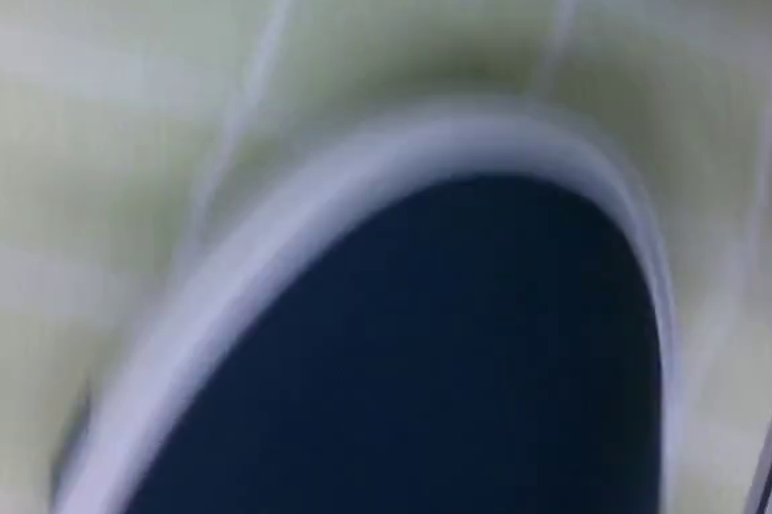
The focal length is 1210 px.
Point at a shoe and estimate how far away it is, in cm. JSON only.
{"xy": [371, 427], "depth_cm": 20.0}
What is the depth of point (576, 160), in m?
0.21
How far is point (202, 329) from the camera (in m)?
0.19
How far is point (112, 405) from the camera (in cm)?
19.5
